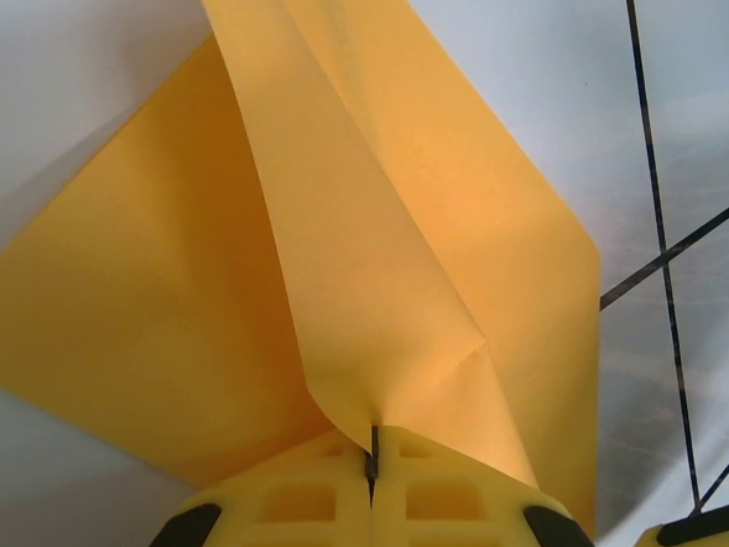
From this vantage point, how far off is the point at 541,431? About 127 mm
By what amount is the point at 673,353 deeper than the point at 328,188? About 87 mm
Along the viewing direction, how far away is the point at 453,488? About 70 mm
the point at 395,161 further from lens than the point at 578,413 No
Estimate depth: the point at 307,126. About 76 mm
Please estimate how far the point at 307,126 lies from the point at 673,353. About 153 mm
How far does the point at 395,161 sit from the point at 328,188? About 24 mm
Find the real distance, not the image one, between the point at 578,413 and the point at 453,488. About 81 mm
